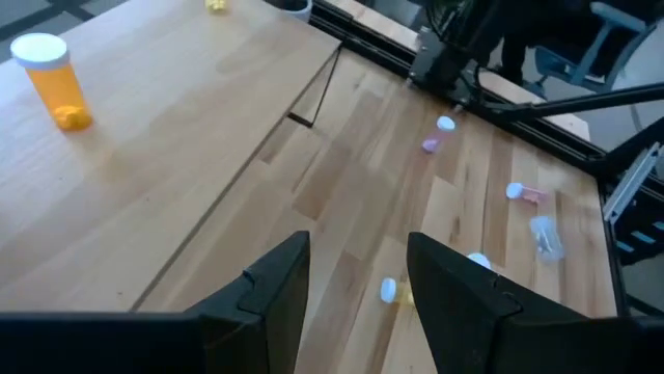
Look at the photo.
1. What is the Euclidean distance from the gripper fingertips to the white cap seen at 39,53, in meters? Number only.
0.223
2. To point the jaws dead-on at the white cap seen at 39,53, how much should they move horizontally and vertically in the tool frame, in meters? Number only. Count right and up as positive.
(-0.182, 0.064)
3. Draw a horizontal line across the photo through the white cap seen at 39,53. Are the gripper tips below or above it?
below
